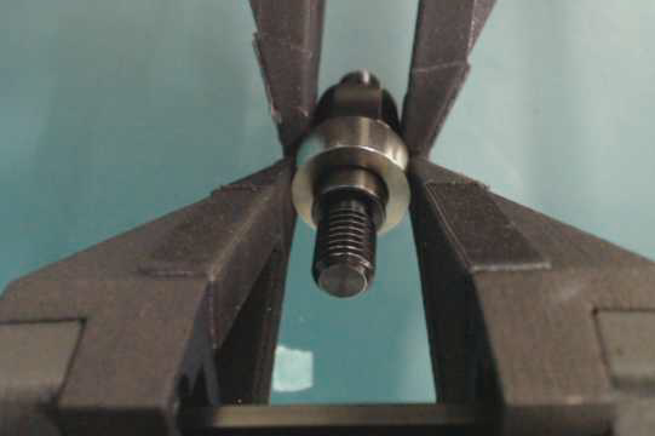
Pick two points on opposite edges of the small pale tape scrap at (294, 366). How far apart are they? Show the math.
True size ≈ 1.3 cm
Endpoints: (291, 393), (296, 349)
Apparent size = √((296 − 291)² + (393 − 349)²) = 44 px
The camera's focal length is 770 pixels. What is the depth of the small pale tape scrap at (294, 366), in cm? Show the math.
Distance from the camera = focal length × true size / apparent size = 770 × 1.3 / 44 = 22.8 cm
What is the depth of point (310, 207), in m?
0.166
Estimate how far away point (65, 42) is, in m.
0.285
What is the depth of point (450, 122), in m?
0.286
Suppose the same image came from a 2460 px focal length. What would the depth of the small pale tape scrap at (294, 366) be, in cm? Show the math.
Distance from the camera = focal length × true size / apparent size = 2460 × 1.3 / 44 = 72.7 cm
